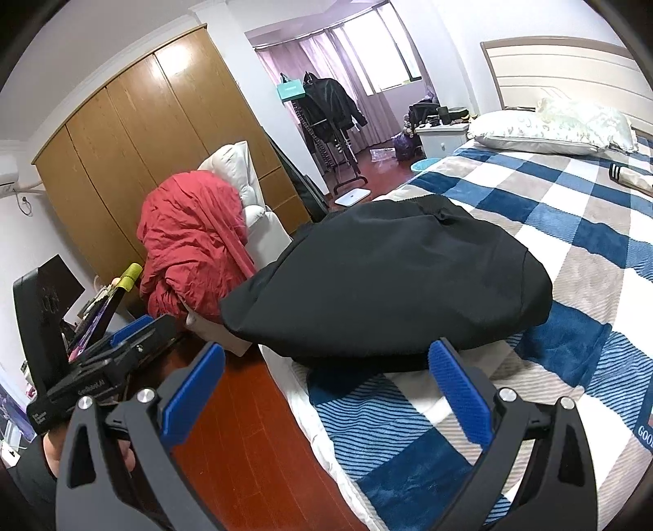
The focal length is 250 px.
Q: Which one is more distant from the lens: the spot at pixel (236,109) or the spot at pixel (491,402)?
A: The spot at pixel (236,109)
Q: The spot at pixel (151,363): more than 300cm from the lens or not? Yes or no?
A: No
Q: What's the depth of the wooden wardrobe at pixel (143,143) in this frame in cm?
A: 125cm
